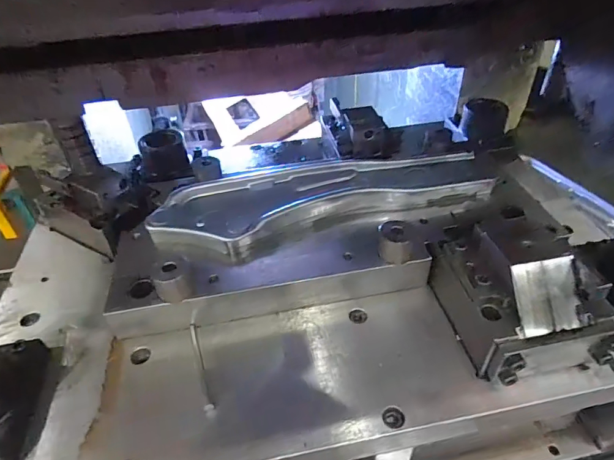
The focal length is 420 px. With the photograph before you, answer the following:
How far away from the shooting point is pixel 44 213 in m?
0.633

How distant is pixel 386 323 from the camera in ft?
1.565

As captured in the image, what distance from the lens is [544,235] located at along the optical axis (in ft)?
1.402

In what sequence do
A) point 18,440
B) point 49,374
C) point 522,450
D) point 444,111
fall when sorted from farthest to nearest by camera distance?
point 444,111, point 522,450, point 49,374, point 18,440

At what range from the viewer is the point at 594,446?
0.549m

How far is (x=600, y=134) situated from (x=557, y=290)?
181 mm

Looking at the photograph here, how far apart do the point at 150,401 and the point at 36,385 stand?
0.114 m

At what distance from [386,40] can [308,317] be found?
0.996 feet

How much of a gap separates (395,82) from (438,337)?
1.310m

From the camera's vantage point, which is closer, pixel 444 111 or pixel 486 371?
pixel 486 371

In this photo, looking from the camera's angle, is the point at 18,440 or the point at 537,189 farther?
the point at 537,189

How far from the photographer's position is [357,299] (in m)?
0.487

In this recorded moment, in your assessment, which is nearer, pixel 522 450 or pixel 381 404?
pixel 381 404

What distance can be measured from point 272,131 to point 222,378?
2.861 feet

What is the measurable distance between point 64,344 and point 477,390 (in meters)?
0.446

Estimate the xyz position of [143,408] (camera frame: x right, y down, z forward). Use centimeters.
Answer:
(-16.5, 18.0, 42.7)

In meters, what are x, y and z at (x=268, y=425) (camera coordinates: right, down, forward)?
(-0.041, 0.211, 0.455)

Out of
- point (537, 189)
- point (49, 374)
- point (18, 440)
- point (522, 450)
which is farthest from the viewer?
point (537, 189)

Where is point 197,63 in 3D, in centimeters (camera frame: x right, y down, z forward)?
(-7.9, -12.0, 30.4)

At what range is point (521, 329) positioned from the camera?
39.3cm

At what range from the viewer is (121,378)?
1.439ft

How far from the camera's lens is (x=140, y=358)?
1.493 feet

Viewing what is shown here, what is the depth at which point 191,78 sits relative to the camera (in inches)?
11.96
